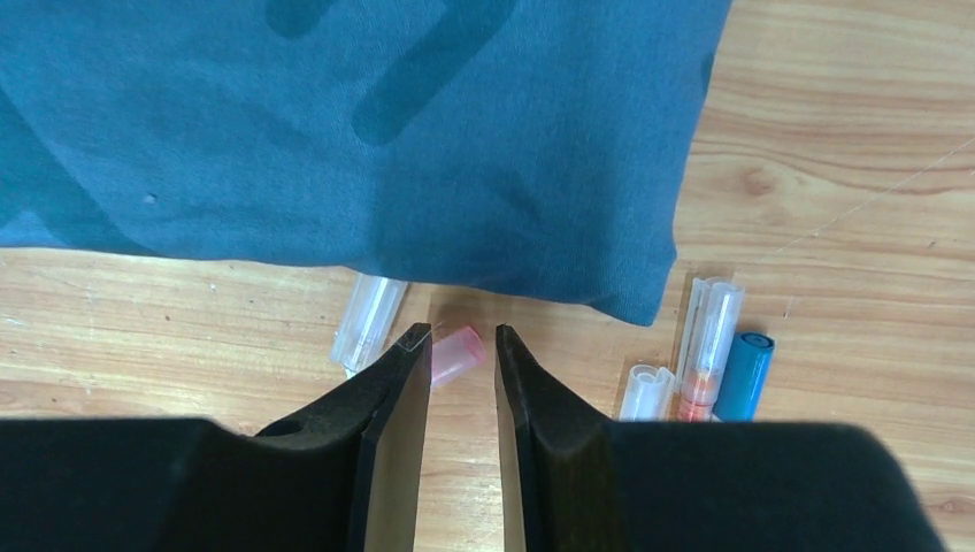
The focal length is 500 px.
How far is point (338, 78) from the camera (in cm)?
8.6
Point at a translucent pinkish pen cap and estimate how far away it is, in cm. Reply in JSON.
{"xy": [458, 350], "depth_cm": 15.8}
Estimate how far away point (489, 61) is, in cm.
8.5
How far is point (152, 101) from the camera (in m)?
0.09
